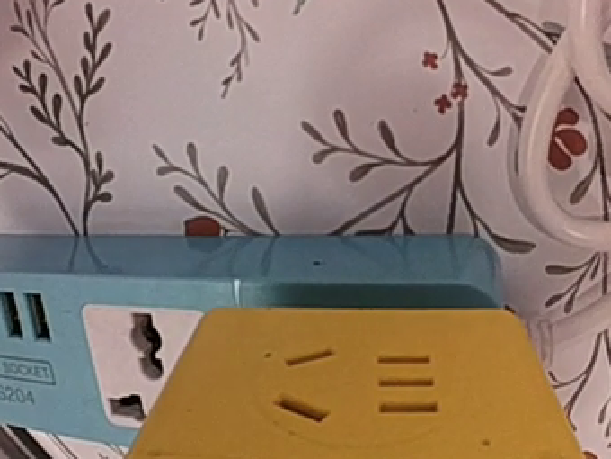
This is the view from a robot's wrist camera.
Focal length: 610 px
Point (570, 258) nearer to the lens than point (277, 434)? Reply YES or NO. NO.
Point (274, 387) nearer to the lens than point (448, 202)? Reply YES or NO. YES.
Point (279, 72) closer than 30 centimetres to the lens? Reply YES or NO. YES.
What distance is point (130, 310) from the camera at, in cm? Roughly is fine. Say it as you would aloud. Fourteen centimetres.
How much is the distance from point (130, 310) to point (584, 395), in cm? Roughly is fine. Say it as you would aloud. Twelve centimetres.
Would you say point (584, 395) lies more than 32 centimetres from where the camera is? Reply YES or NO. NO.
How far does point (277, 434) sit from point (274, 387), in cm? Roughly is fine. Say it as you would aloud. One centimetre.
